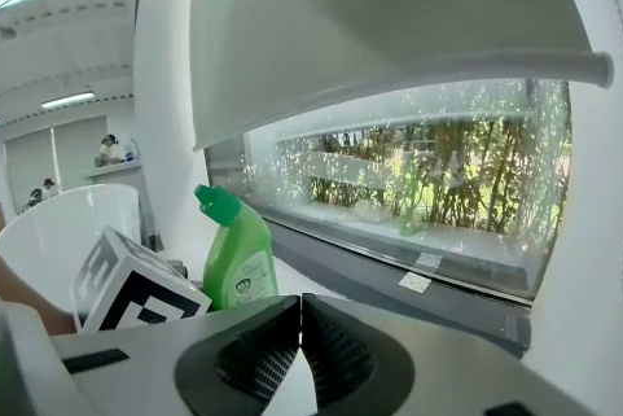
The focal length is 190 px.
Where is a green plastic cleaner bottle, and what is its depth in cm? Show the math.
Position in the image: (240, 272)
Edge pixels: (212, 247), (269, 239)
Apparent size = sqrt((269 - 212)**2 + (247 - 239)**2) = 58 px
Physical size ~ 5.6 cm
Depth = focal length * physical size / apparent size = 190 * 5.6 / 58 = 18.3 cm
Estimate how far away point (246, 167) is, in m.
0.920
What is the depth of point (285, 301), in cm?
9.5
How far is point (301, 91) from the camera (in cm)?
18.9
